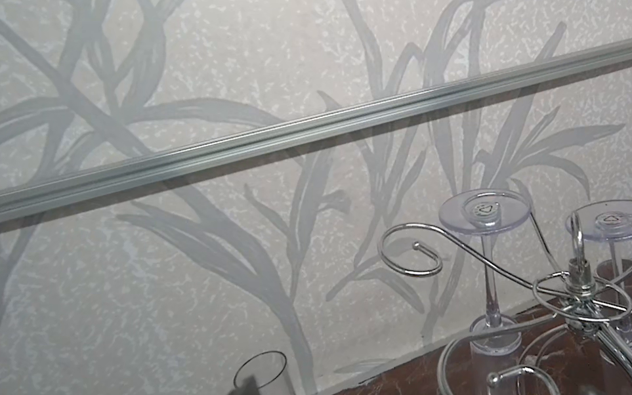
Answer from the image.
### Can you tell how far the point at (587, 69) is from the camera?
65.7cm from the camera.

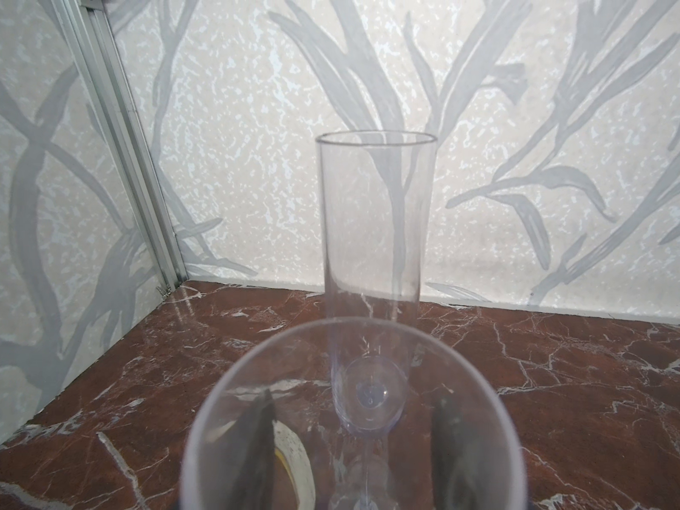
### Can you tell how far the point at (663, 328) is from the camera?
34.6cm from the camera.

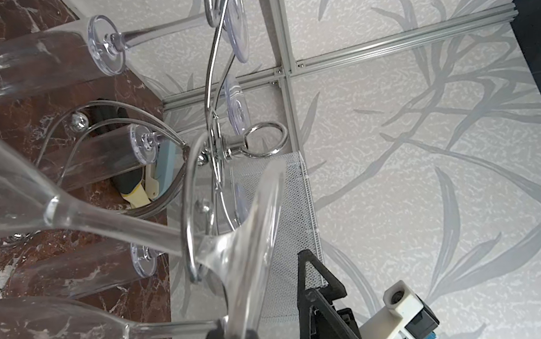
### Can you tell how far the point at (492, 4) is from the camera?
86.5cm from the camera.

